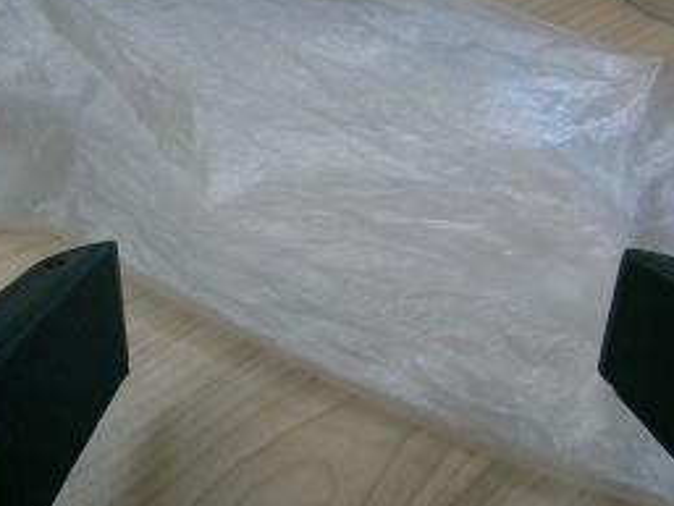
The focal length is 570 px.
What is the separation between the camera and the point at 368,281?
0.444ft

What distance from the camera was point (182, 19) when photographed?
188mm

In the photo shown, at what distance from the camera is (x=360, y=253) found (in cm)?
14.0

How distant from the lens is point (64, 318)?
0.07m

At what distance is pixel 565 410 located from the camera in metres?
0.12

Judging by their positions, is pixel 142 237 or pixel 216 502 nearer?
pixel 216 502

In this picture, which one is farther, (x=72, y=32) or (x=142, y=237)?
(x=72, y=32)

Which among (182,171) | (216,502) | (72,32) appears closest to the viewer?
(216,502)

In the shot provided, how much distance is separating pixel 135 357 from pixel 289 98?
0.09 metres

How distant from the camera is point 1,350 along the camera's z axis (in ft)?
0.20

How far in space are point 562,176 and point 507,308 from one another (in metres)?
0.05

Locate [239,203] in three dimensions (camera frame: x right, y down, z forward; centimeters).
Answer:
(-2.5, -1.3, 14.4)

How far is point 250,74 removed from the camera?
0.574 ft

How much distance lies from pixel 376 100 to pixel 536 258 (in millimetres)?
68

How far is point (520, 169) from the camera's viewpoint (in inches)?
6.48

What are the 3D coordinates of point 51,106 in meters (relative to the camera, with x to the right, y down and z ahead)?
(-0.081, -0.041, 0.156)

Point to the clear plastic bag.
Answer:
[321, 187]

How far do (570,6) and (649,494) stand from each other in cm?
18.1

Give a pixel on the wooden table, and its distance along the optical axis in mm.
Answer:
(308, 491), 106 mm
